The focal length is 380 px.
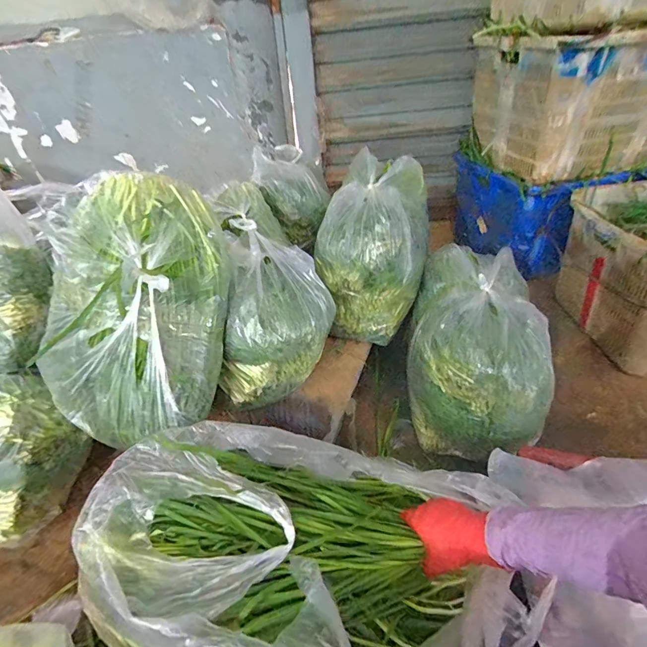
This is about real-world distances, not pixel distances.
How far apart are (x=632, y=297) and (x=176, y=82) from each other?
151.8 cm

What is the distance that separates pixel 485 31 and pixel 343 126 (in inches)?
22.08

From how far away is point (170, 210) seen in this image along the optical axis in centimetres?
67.7

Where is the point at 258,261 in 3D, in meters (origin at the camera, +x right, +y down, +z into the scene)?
(-0.132, -0.125, 0.778)

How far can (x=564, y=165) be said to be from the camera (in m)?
1.04

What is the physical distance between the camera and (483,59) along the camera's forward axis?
1093 millimetres

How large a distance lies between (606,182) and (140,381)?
4.053 ft

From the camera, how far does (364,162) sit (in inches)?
40.00

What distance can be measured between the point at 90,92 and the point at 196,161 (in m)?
0.41

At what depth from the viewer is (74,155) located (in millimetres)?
1522

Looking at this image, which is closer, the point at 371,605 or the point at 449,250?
the point at 371,605

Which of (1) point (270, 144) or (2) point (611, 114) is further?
(1) point (270, 144)

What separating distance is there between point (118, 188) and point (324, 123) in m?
1.06

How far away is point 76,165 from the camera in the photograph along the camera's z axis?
60.75 inches

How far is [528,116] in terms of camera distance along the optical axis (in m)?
1.03

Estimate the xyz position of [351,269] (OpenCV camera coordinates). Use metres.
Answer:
(0.059, -0.114, 0.806)

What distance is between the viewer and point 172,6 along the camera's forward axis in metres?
1.33

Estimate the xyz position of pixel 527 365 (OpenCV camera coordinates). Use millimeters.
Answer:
(358, 74, 675)

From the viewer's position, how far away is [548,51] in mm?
887

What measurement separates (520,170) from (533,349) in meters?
0.69

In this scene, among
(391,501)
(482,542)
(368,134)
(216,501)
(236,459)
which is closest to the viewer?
(482,542)

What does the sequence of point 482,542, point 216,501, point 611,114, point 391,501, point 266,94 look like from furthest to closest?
1. point 266,94
2. point 611,114
3. point 391,501
4. point 216,501
5. point 482,542
